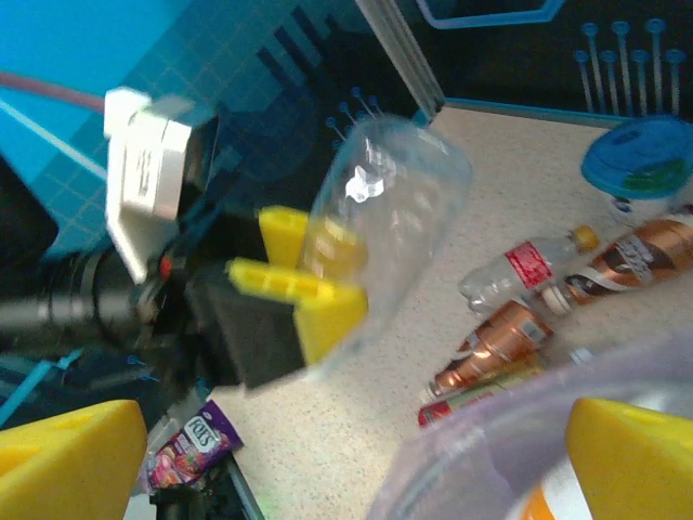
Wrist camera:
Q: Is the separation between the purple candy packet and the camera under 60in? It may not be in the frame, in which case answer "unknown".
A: Yes.
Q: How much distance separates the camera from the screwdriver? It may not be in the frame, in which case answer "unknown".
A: unknown
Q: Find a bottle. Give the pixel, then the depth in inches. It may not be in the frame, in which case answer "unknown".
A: (395, 206), 6.5in
